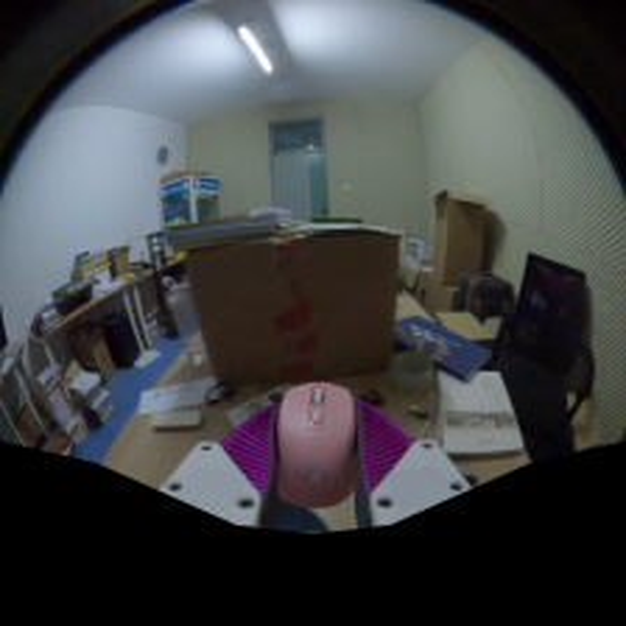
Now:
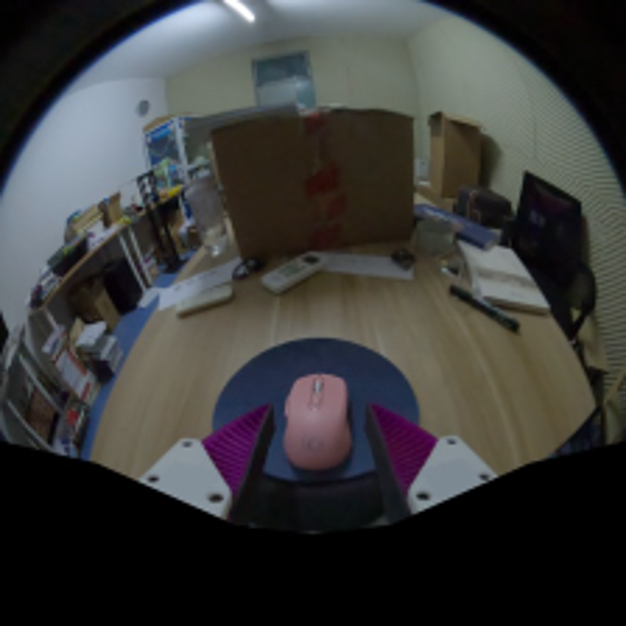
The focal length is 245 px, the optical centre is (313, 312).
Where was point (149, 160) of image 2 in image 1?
[163, 215]
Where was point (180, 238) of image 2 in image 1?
hidden
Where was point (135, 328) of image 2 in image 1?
[128, 387]
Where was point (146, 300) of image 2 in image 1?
[143, 361]
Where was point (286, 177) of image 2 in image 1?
[257, 312]
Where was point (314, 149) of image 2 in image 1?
[285, 284]
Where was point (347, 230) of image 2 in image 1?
[319, 365]
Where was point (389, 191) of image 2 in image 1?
[366, 326]
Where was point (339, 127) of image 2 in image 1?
[313, 257]
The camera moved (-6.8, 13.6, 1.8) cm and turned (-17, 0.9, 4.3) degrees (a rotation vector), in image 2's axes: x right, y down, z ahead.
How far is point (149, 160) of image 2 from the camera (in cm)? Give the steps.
Match in image 1: (163, 215)
Lens distortion: too large to triangulate
Depth by eye ≈ 234.8 cm
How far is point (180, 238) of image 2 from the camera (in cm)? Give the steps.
Match in image 1: hidden, so can't triangulate
Depth by eye ≈ 251.2 cm
